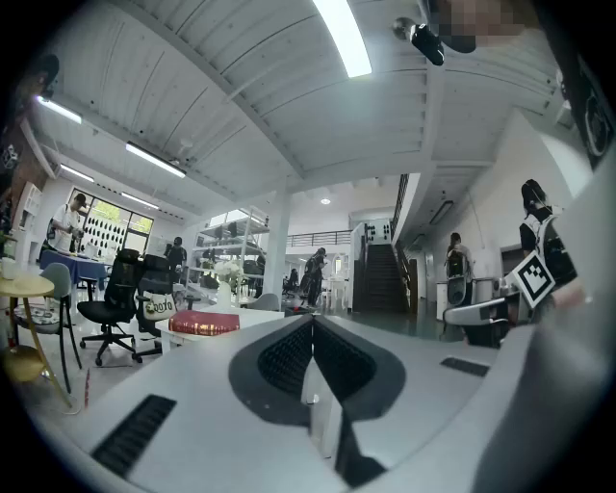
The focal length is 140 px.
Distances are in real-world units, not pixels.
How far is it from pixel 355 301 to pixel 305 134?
11.588 feet

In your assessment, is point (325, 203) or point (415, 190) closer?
point (415, 190)

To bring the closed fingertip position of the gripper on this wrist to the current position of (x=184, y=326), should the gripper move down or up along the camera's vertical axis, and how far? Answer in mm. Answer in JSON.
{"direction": "down", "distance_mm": 234}

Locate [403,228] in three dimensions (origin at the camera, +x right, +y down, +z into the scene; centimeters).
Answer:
(285.9, -52.6, 396.9)

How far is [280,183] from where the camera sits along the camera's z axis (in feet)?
8.656

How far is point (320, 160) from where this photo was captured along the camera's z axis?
2.183 m

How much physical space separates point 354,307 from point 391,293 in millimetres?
1401

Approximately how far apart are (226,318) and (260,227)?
2119 millimetres

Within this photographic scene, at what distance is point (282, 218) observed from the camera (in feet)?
8.008

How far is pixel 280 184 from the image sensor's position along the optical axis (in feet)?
8.627

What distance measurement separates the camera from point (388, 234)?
8200 millimetres

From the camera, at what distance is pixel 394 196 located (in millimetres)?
7111

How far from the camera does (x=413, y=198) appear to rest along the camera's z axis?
244.5cm

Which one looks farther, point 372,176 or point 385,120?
point 372,176

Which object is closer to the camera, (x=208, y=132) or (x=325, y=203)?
(x=208, y=132)

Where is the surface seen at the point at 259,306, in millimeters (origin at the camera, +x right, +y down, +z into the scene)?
(-677, 820, 1821)

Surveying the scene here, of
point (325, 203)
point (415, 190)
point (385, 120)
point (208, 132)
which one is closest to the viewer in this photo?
point (385, 120)

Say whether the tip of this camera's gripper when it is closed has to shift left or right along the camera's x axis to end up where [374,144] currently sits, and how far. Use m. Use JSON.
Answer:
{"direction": "right", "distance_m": 0.940}

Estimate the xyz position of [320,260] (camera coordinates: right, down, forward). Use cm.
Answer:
(26.8, 37.8, 374.8)

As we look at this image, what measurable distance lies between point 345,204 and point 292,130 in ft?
22.165

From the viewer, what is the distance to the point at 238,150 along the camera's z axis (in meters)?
1.962

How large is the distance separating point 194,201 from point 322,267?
13.319ft

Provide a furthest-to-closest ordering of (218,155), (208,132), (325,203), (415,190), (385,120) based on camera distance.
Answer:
(325,203) > (415,190) > (218,155) > (208,132) > (385,120)

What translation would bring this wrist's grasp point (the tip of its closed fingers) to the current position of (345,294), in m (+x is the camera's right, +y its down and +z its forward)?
(0.960, 1.270, 3.708)

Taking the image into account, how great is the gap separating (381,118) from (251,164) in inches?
83.87

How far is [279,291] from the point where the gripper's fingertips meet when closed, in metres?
2.273

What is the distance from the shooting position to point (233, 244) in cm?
236.9
